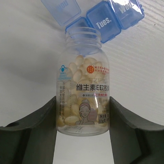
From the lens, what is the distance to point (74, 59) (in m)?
0.112

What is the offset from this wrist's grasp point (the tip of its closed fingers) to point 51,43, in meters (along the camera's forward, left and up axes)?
(0.028, 0.043, 0.070)

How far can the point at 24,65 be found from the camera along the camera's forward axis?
18.8 centimetres

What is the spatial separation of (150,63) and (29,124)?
0.172 metres

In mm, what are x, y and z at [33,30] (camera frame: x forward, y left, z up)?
(173, 62, 66)

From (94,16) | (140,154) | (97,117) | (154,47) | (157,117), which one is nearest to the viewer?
(140,154)

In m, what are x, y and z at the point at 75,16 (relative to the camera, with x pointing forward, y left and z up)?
(0.145, 0.007, 0.071)

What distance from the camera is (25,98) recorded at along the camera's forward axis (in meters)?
0.205

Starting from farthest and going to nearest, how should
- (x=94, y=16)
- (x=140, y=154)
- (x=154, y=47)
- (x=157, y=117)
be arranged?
1. (x=157, y=117)
2. (x=154, y=47)
3. (x=94, y=16)
4. (x=140, y=154)

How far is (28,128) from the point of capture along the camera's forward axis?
6.5 cm

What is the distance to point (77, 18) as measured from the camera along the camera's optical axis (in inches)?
5.84

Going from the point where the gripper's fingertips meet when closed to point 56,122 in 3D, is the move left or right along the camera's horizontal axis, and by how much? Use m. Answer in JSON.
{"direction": "left", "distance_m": 0.024}

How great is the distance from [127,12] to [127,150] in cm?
13.6

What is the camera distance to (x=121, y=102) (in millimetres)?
202

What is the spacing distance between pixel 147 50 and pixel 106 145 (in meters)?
0.168

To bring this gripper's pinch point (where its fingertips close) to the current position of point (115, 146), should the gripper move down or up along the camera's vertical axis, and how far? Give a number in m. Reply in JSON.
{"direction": "down", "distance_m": 0.032}

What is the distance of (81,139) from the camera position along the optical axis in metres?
0.228

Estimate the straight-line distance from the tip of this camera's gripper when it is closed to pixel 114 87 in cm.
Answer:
6.5

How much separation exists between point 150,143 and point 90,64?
0.238 feet

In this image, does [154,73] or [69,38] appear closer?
[69,38]

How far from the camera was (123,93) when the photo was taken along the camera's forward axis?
198mm

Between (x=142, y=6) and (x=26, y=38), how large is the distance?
0.500 ft

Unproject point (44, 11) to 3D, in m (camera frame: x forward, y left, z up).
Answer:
(0.165, 0.047, 0.087)

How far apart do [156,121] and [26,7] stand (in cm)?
25.1

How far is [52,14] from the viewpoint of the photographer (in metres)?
0.137

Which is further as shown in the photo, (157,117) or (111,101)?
(157,117)
